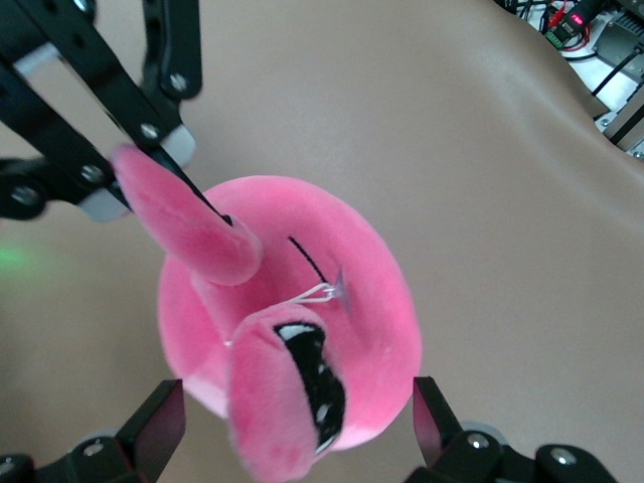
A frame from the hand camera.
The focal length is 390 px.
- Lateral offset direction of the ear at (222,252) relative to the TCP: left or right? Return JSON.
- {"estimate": "left"}
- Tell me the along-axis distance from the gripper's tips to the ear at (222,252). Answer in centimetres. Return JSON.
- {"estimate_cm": 2.0}
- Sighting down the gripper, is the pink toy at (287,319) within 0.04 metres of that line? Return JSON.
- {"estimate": true}
